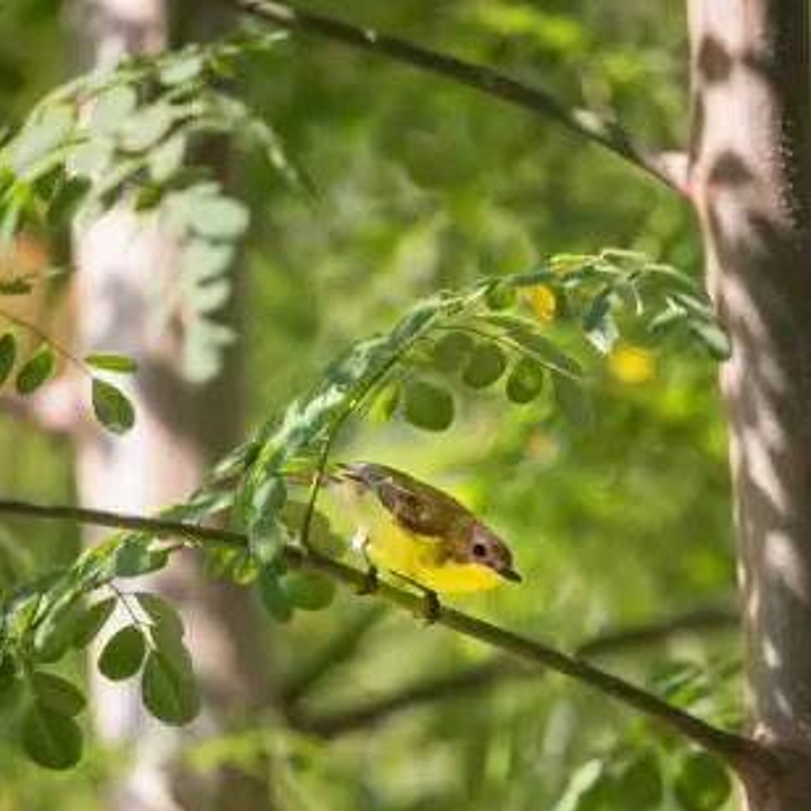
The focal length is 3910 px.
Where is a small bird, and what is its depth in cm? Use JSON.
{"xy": [422, 535], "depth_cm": 163.9}
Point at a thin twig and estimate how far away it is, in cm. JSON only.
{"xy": [330, 570], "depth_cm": 154.7}
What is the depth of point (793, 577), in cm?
168.1
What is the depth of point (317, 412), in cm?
150.7
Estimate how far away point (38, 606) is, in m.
1.549
